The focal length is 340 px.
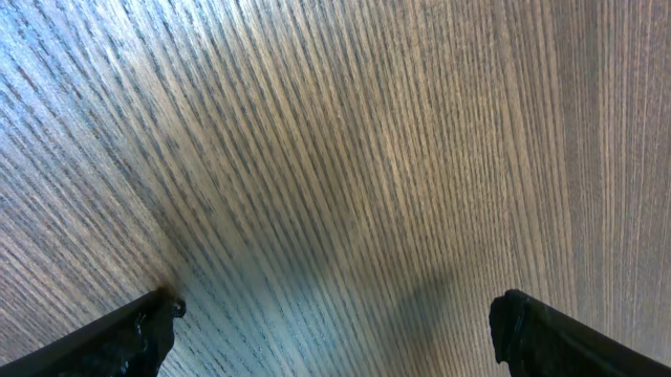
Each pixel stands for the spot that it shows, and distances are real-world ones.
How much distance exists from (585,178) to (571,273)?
4.6 cm

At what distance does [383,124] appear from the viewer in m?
0.10

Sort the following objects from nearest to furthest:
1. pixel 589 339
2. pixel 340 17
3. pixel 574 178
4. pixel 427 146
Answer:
pixel 589 339, pixel 340 17, pixel 427 146, pixel 574 178

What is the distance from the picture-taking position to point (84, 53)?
74 mm

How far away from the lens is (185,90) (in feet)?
0.27

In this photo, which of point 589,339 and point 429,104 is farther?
point 429,104

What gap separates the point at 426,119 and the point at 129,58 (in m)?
0.08

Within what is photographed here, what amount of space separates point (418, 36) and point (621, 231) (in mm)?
133

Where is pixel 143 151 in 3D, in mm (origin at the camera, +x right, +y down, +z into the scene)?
(-48, -9, 84)

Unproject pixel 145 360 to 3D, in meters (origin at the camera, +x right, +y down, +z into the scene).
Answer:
(-0.048, 0.043, 0.084)

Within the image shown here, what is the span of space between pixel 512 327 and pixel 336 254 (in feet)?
0.17

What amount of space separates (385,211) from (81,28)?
90 mm

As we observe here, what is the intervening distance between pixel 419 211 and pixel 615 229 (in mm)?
101

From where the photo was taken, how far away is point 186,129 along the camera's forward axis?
8.5 cm

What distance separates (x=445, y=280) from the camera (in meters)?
0.13

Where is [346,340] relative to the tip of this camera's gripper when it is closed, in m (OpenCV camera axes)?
(0.005, 0.022, 0.030)

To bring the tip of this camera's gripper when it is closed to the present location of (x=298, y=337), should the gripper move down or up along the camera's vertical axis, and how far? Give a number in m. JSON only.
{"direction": "down", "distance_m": 0.018}

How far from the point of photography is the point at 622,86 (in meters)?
0.12

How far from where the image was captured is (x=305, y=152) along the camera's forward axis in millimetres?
96

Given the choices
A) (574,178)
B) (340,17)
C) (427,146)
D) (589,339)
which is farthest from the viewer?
(574,178)

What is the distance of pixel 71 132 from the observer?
7.8 centimetres

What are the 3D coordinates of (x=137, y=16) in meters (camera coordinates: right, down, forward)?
(-0.044, -0.038, 0.074)

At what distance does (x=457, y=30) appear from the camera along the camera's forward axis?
0.315 ft

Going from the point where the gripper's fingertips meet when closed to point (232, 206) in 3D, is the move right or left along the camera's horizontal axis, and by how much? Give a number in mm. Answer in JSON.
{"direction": "left", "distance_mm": 28}

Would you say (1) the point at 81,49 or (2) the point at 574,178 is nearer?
(1) the point at 81,49

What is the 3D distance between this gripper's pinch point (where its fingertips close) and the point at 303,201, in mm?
32

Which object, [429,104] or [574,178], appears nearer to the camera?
[429,104]
